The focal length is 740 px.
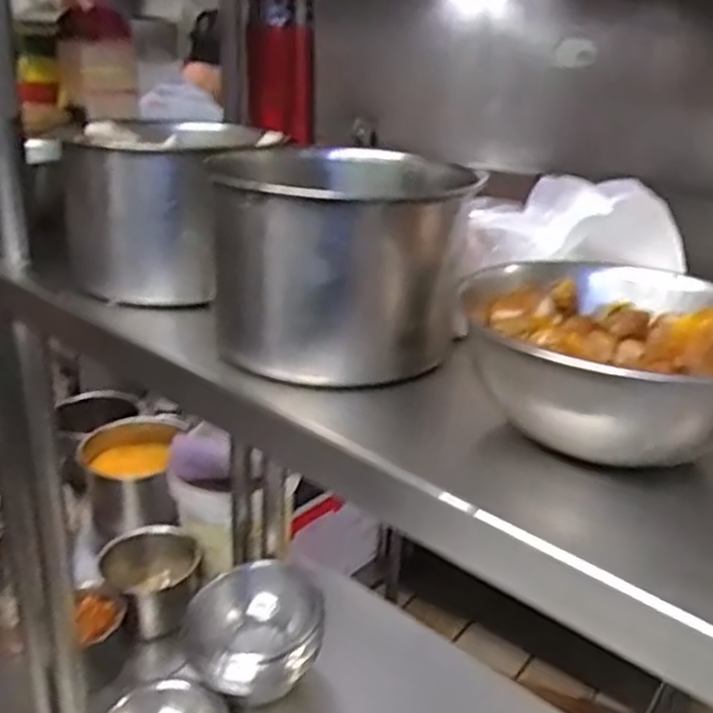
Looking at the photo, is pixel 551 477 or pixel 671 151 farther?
pixel 671 151

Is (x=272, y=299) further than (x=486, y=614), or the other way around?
(x=486, y=614)

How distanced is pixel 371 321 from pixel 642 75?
7.040ft

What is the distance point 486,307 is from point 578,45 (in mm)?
2255

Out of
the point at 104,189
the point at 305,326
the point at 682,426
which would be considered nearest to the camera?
the point at 682,426

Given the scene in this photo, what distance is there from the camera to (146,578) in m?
1.11

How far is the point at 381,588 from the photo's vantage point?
2157 mm

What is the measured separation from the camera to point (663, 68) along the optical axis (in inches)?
86.65

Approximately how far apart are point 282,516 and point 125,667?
29.2cm

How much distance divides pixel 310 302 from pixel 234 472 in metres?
0.62

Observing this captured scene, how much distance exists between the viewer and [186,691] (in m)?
0.87

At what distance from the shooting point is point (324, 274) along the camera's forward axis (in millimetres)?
425

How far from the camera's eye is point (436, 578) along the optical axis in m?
2.15

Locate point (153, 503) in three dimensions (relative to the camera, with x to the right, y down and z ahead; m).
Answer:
(-0.336, 0.243, 1.230)

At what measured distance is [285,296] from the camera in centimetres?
44.1

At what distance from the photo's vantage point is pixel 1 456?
0.77 meters

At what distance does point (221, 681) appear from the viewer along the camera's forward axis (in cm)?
87.2

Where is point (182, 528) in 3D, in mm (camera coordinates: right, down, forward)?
(-264, 261, 1126)

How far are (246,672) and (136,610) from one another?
0.676 feet

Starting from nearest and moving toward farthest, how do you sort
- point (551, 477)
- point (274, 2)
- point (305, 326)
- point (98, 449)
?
point (551, 477) < point (305, 326) < point (274, 2) < point (98, 449)

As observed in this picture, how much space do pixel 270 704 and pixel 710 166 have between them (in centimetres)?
212.2

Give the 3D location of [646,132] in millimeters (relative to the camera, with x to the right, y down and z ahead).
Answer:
(896, -693, 2295)

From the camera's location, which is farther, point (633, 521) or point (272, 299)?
point (272, 299)
